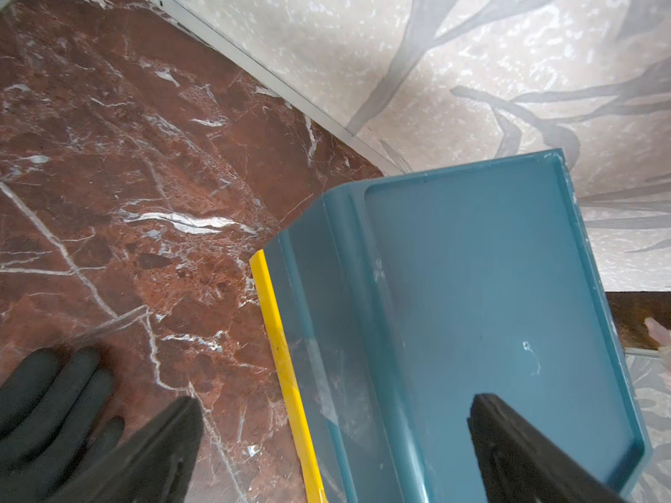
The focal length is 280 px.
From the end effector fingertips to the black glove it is 10.5 inches.
